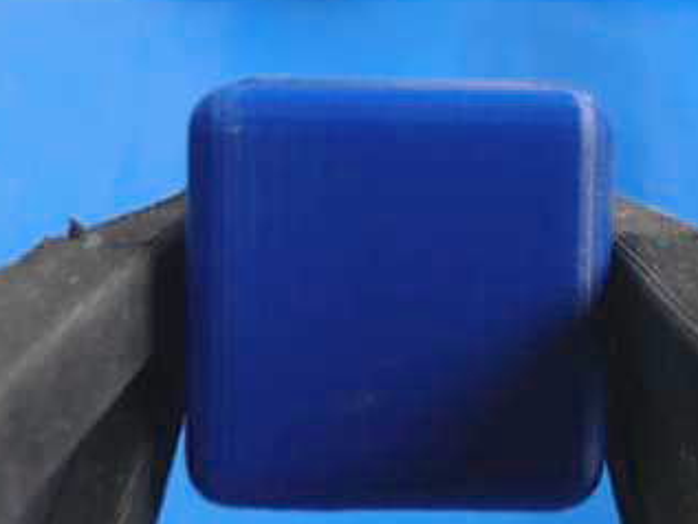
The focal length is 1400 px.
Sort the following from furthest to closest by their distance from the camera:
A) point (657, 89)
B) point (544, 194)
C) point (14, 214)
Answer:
point (657, 89) → point (14, 214) → point (544, 194)

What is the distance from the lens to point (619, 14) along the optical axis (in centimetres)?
59.2

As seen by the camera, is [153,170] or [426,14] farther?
[426,14]

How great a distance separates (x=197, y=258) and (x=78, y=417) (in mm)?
23

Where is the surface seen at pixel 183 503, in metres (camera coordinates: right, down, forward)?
(-0.050, 0.072, 0.427)

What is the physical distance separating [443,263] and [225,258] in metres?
0.021

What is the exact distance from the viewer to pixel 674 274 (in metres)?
0.126

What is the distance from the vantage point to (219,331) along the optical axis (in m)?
0.139

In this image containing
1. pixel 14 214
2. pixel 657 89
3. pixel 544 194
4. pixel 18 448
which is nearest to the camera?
pixel 18 448

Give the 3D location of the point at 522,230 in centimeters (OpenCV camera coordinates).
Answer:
(1.7, -0.3, 13.6)

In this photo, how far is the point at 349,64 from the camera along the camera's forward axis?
0.560 m

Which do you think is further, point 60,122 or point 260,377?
point 60,122

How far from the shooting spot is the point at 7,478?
108 mm

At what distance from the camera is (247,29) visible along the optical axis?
0.571 meters

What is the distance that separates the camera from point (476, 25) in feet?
1.906

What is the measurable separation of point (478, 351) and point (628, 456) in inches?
0.82

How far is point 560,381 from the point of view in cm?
13.8

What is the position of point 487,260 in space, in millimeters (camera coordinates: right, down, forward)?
(14, 0, 137)

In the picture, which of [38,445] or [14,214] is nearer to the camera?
[38,445]

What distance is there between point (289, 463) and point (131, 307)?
0.87 inches

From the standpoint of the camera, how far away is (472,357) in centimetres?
13.8
